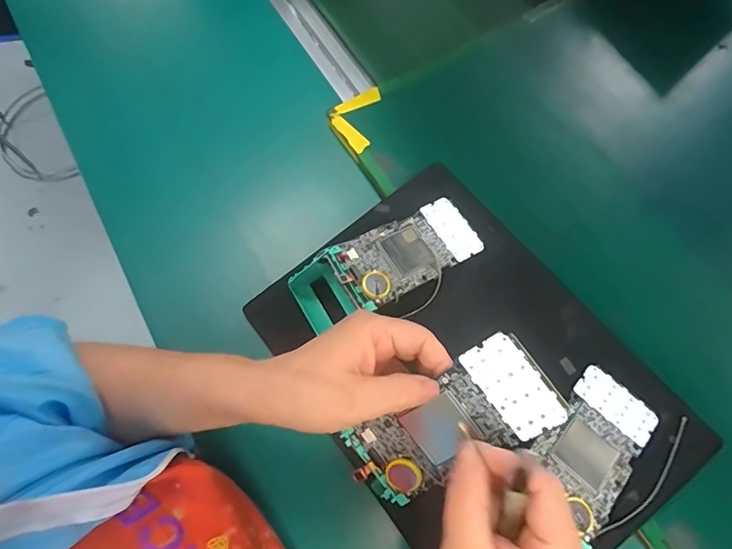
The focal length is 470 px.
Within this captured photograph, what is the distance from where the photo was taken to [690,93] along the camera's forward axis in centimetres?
60.3

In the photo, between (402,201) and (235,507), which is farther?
(402,201)

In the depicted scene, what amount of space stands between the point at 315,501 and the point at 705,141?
723 mm

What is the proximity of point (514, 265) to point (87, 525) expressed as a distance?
370 mm

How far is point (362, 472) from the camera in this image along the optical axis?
32.4 cm

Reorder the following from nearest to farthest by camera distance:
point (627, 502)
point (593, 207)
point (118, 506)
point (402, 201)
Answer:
point (118, 506)
point (627, 502)
point (402, 201)
point (593, 207)

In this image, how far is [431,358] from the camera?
0.295 meters

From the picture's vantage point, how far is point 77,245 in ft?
5.025

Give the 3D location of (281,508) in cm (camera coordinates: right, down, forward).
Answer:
(-12.2, 33.8, 67.8)

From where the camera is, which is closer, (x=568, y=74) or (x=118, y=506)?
(x=118, y=506)

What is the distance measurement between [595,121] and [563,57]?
9.7cm

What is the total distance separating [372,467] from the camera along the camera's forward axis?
0.325 meters

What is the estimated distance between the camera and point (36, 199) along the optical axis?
1418 millimetres

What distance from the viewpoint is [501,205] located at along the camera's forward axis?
0.694 meters

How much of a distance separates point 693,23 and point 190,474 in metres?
0.767

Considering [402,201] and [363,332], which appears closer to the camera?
[363,332]

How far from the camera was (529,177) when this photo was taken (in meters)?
0.675

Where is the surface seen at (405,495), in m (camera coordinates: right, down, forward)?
(0.027, 0.151, 0.323)

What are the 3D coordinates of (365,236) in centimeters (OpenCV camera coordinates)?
(-0.1, -3.5, 43.1)

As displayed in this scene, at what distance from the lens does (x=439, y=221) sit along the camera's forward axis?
0.452m

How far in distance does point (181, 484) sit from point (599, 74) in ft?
2.142

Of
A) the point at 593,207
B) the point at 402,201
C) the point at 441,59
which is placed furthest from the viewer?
the point at 593,207

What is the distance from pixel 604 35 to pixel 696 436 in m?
0.487
